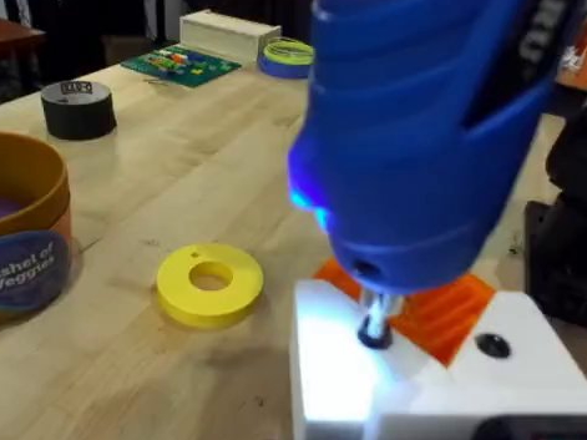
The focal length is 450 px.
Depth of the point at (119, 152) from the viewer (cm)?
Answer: 56.6 cm
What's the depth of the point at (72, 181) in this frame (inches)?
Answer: 19.7 in
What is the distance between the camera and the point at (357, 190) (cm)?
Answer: 10.7 cm
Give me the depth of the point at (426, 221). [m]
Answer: 0.108 m
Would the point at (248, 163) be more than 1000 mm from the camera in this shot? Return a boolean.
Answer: False
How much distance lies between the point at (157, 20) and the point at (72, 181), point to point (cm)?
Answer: 226.9 cm
